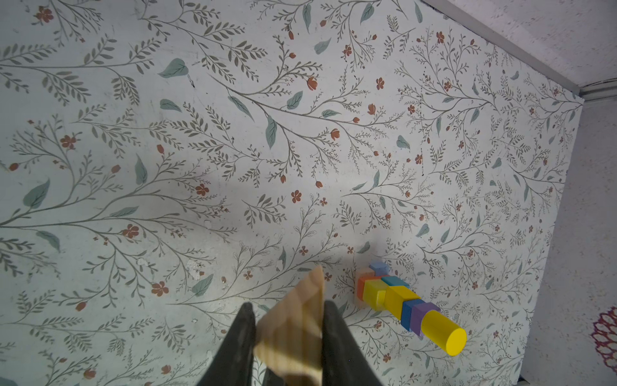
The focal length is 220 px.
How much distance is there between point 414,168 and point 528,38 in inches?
14.90

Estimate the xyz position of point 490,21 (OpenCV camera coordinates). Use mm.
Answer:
(383, -302, 414)

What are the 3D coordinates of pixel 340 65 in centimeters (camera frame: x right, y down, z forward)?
(7.2, -17.1, 31.7)

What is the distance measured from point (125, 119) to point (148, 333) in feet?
0.804

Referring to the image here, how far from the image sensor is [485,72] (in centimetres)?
41.4

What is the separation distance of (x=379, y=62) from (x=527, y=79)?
0.382m

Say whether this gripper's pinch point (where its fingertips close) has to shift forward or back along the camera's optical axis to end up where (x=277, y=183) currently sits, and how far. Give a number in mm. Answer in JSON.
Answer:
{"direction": "forward", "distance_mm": 212}

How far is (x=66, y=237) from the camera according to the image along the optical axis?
0.776ft

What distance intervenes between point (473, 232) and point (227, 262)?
0.496m

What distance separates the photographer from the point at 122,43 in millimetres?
234

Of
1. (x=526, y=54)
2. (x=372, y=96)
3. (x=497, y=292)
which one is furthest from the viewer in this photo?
(x=497, y=292)

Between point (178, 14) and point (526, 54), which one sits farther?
point (526, 54)

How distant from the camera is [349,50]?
1.047 ft

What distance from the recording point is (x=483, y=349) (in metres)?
0.509

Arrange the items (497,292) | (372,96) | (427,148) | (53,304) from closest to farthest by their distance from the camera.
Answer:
(53,304) < (372,96) < (427,148) < (497,292)

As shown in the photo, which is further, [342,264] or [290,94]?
[342,264]

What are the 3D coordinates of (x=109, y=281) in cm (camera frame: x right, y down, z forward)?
(-21.1, 10.0, 25.4)

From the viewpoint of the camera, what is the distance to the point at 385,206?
37.2cm

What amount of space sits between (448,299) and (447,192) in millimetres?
214

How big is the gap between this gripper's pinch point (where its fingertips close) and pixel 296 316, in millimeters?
11

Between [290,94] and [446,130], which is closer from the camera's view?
[290,94]

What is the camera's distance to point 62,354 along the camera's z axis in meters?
0.247

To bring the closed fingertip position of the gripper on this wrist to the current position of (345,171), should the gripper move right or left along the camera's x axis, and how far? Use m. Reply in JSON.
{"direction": "right", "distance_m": 0.087}

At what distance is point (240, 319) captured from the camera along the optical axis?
82 mm

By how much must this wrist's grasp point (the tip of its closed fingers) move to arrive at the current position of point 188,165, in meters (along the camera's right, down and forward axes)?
(-0.124, -0.080, 0.173)

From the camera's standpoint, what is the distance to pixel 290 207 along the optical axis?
31.7cm

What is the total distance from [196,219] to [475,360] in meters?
0.685
